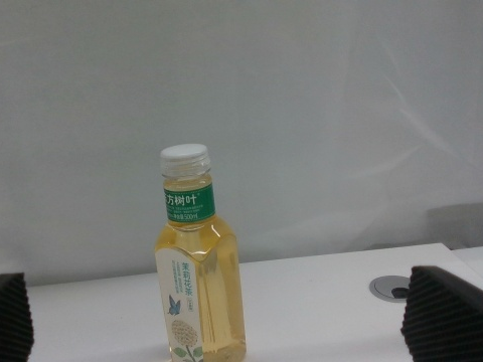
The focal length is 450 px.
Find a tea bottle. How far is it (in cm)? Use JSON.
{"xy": [194, 265], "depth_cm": 35.4}
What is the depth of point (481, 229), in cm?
64.8
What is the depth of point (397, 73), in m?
0.567
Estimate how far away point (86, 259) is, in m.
0.622
